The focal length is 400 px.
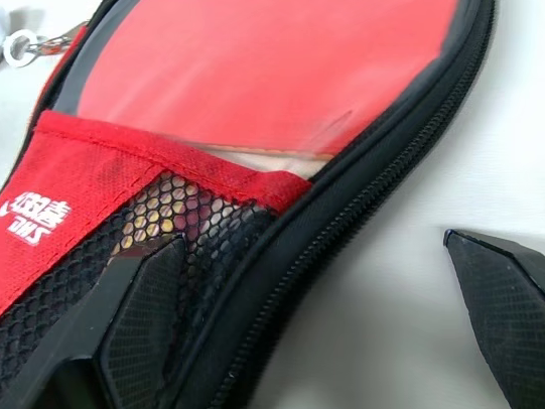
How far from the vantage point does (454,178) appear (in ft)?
0.35

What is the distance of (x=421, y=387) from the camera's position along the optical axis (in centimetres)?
9.0

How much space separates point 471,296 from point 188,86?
0.359ft

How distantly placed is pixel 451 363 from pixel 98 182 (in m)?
0.11

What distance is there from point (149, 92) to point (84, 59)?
57 millimetres

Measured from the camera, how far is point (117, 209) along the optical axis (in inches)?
4.61

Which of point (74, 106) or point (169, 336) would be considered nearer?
point (169, 336)

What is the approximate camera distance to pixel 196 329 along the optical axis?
88 millimetres

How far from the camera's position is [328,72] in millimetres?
118

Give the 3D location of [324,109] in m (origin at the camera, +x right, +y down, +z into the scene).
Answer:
(0.015, -0.027, 0.111)

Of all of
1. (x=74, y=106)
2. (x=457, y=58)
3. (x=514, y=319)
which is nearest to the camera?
(x=514, y=319)

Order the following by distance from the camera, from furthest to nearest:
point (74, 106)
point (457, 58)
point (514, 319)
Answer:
point (74, 106) > point (457, 58) > point (514, 319)

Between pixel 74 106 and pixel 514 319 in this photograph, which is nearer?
pixel 514 319

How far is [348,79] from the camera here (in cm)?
11.5

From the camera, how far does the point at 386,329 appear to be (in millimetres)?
98

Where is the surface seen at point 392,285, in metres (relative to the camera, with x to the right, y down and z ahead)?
(0.031, 0.021, 0.101)

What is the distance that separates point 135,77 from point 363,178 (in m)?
0.10

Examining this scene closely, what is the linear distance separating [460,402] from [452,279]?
0.03 meters

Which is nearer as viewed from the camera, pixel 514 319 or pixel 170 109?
pixel 514 319

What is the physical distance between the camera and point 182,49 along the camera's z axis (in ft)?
0.50

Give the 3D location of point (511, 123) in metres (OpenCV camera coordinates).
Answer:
(0.065, -0.022, 0.107)

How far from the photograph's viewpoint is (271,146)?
0.11 metres

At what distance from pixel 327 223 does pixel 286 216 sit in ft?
0.03
